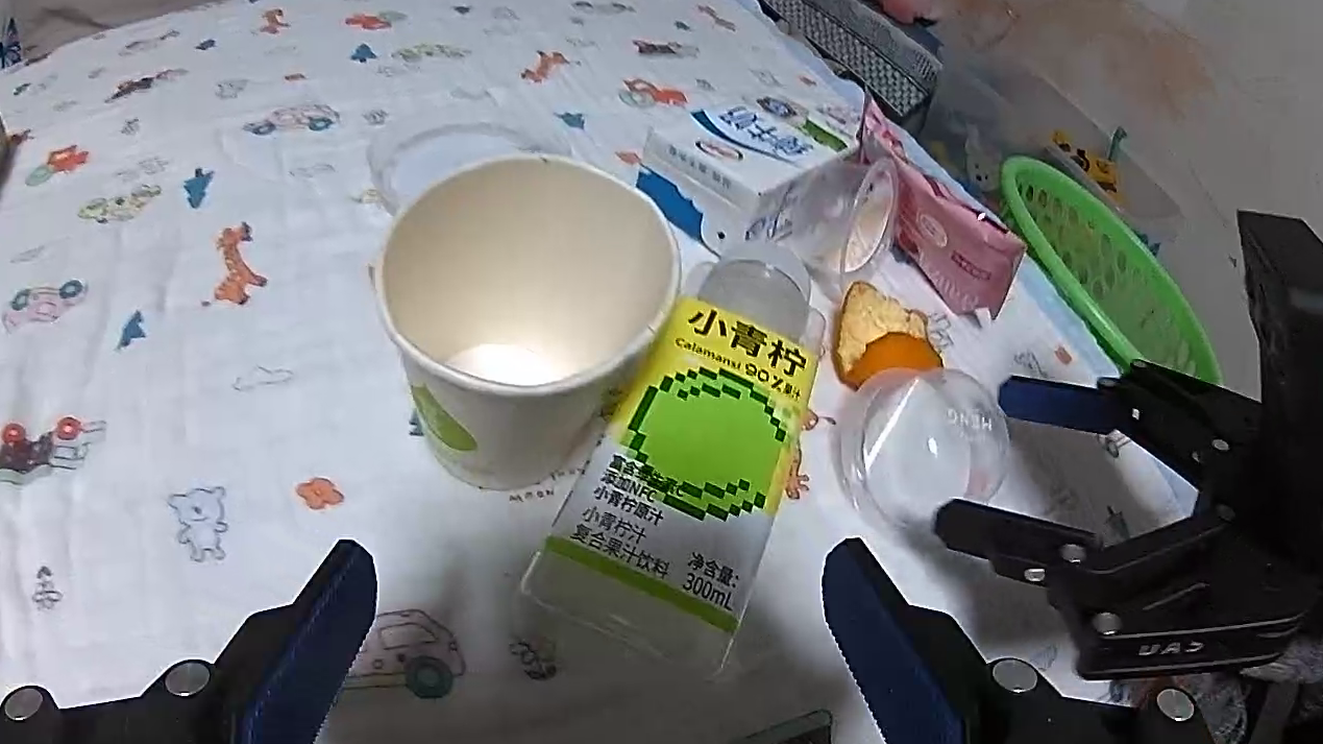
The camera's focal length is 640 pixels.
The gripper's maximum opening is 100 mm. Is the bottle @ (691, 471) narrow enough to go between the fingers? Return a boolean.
true
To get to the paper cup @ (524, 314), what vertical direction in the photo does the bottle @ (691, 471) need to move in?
up
